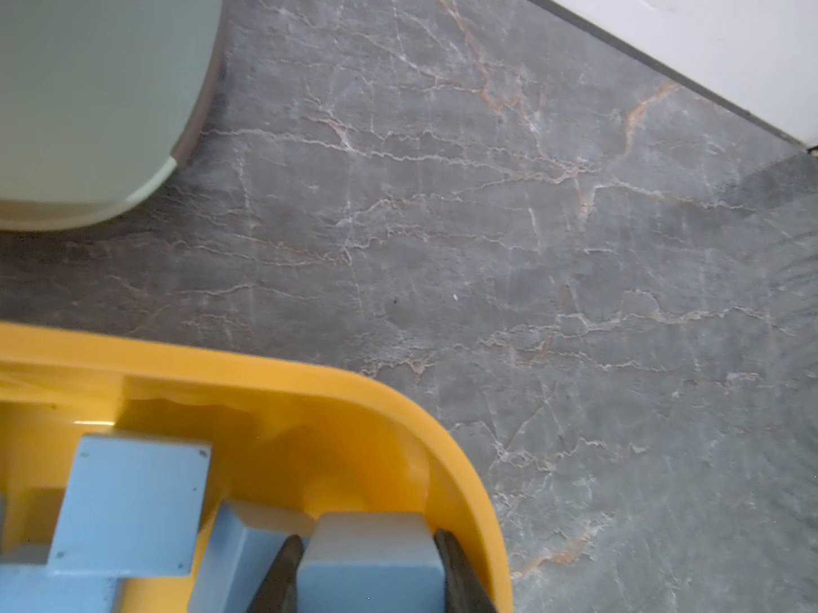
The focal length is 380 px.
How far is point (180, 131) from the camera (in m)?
0.113
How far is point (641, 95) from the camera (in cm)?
23.9
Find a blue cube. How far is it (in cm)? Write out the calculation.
Pixel: (369, 576)
Opposite edges: (297, 594), (444, 594)
Size in pixels = 444 - 297 = 147 px
Real size ≈ 2.9 cm
Distance = focal length * real size / size in pixels = 380 * 2.9 / 147 = 7.5 cm
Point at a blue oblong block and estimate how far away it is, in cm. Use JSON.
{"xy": [136, 487], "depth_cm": 9.5}
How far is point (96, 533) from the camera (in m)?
0.091
